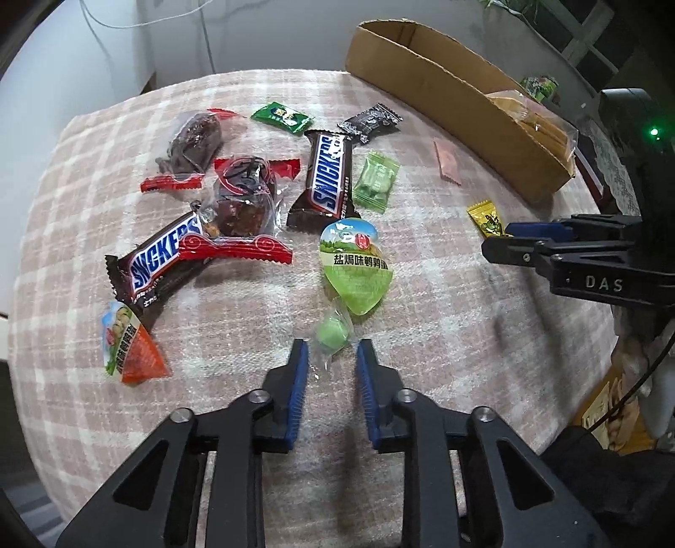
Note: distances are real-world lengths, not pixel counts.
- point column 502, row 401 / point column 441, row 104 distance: 24.8 centimeters
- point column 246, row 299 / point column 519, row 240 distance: 16.4 centimeters
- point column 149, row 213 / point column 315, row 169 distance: 11.0 centimeters
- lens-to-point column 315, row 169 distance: 14.0 centimeters
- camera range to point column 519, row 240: 13.0 centimeters
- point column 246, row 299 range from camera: 12.8 centimeters
